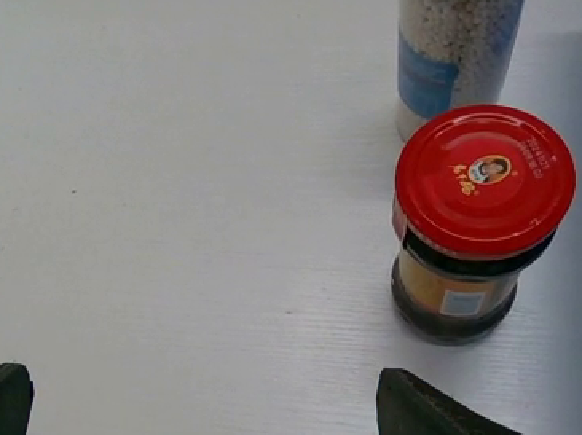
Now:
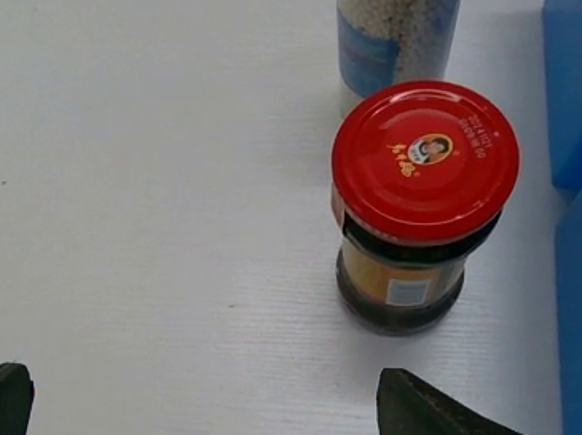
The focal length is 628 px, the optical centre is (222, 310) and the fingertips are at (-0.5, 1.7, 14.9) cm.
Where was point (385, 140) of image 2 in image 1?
[446, 160]
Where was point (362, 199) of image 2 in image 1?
[423, 216]
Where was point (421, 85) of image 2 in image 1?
[482, 109]
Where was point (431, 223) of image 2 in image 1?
[488, 239]
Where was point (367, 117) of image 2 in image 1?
[430, 138]
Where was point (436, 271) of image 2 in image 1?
[490, 284]
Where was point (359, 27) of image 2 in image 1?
[420, 51]
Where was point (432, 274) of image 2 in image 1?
[487, 287]
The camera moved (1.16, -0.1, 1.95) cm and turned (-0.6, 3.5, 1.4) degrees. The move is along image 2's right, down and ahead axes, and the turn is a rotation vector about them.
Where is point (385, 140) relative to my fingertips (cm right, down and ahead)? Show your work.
In image 1: (446, 160)
Lens distortion: small, but the parallax is too slight for a reliable depth
Depth ≈ 22.9 cm
Right of the camera = (x − centre x) × depth / focal length = (385 − 222) × 22.9 / 628 = 5.9 cm
Down from the camera = (y − centre y) × depth / focal length = (140 − 310) × 22.9 / 628 = -6.2 cm
From the fingertips = (right, down, depth) − fingertips = (5.9, -6.2, 22.9) − (-0.5, 1.7, 14.9) = (6.4, -7.9, 8.0) cm
If I closed now, would that point be between the fingertips? no
